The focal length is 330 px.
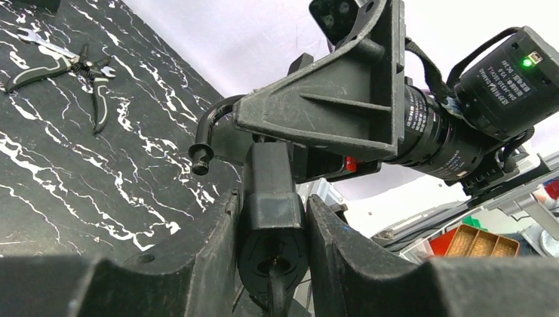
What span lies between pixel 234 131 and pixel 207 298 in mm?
135

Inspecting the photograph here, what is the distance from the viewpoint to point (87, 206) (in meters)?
0.397

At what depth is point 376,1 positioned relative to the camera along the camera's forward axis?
0.189 metres

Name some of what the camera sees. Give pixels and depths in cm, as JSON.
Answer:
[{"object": "black padlock", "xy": [270, 198], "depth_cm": 12.4}]

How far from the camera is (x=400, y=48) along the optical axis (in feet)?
0.601

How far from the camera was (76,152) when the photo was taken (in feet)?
1.396

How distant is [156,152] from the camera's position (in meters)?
0.513

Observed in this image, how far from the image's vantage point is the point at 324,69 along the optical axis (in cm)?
17.1

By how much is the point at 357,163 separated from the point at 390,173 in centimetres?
58.3

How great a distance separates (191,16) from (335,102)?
61.7 centimetres

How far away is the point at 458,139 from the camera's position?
0.767 ft

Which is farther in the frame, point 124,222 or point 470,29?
point 470,29

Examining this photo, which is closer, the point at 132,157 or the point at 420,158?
the point at 420,158

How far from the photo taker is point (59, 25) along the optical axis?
0.522 metres

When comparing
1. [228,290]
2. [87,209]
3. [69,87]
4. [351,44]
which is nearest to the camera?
[228,290]

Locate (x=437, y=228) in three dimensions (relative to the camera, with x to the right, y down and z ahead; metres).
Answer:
(0.336, 0.149, 0.693)

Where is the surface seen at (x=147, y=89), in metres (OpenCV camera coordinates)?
(-0.234, -0.122, 0.576)

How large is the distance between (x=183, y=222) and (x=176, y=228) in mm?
15
